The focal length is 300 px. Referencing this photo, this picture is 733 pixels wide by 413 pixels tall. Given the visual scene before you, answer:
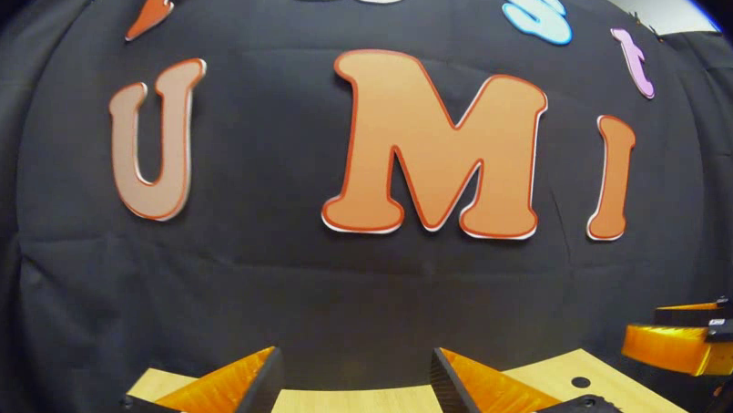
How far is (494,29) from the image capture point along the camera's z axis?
16.64 inches

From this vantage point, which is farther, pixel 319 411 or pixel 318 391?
pixel 318 391

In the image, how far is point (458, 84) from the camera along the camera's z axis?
42.2 cm

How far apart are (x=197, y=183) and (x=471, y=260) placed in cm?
47.9

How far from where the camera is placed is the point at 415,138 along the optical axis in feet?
1.382

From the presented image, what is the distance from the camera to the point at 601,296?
0.519m

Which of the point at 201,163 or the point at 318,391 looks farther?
the point at 318,391

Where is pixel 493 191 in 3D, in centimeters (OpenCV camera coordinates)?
(20.3, -2.9, 43.4)

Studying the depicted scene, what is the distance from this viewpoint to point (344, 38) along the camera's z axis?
41.0 cm

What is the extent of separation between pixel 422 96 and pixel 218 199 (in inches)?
14.58

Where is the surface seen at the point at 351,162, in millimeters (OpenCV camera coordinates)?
(-21, -73, 422)

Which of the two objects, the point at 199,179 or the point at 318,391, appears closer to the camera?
the point at 199,179

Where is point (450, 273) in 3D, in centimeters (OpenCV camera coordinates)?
(13.9, 12.3, 45.5)

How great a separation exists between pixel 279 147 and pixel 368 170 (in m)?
0.140

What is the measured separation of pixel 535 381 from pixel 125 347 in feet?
3.090

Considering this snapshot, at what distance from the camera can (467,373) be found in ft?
0.337

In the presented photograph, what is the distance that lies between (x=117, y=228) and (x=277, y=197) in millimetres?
350

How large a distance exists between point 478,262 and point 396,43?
0.438 meters

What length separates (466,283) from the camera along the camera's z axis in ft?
1.513

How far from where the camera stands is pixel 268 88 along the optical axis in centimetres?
41.1

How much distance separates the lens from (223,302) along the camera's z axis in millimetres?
450
